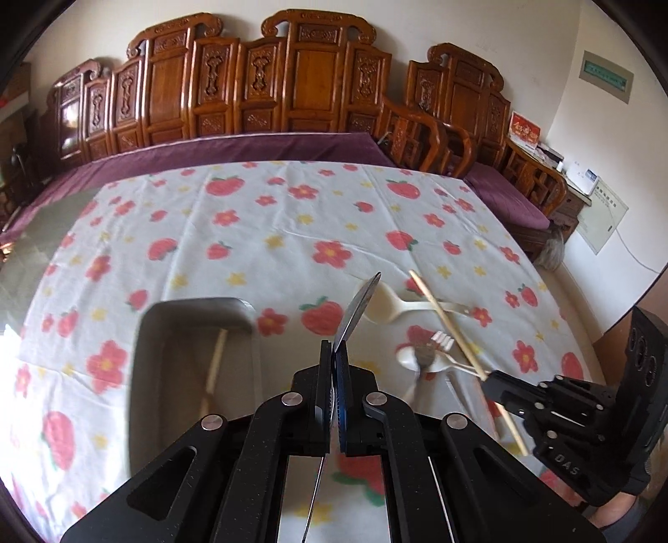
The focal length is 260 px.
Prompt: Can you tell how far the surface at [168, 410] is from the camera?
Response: around 194 millimetres

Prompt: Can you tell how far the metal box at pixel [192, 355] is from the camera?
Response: around 236 millimetres

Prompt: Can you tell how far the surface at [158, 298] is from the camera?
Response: around 274 millimetres

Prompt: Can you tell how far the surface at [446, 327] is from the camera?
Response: around 309 millimetres

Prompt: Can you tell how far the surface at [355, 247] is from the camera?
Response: around 379 millimetres

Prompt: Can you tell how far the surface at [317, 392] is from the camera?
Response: around 85 millimetres

